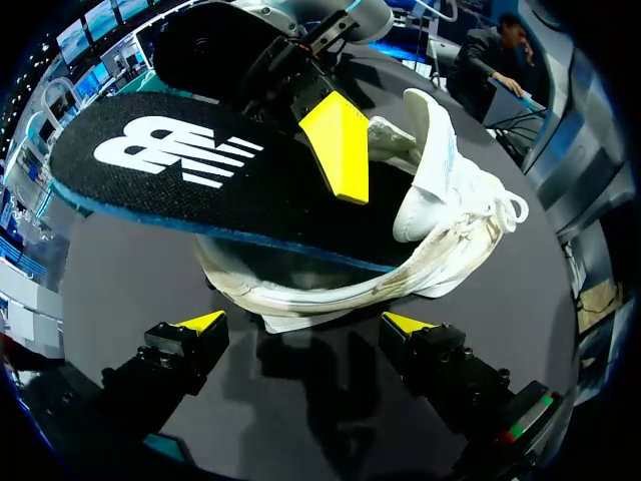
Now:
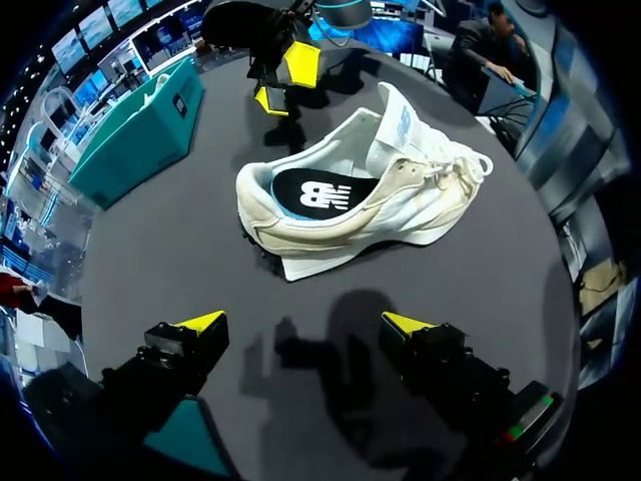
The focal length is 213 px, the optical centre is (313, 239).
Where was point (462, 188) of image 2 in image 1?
[488, 234]
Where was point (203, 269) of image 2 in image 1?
[176, 308]
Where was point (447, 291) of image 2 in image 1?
hidden
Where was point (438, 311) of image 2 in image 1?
hidden
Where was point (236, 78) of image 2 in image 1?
hidden
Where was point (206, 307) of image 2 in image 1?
hidden
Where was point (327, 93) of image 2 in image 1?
hidden
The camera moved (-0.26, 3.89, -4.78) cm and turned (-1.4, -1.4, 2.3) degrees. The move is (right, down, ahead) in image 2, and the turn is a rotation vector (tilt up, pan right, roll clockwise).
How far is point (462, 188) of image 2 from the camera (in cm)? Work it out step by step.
In image 1: (488, 234)
Lens distortion: too large to triangulate
Estimated depth ≈ 17.8 cm
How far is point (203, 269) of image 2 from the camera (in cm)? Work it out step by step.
In image 1: (176, 308)
Lens distortion: too large to triangulate
Estimated depth ≈ 23.8 cm
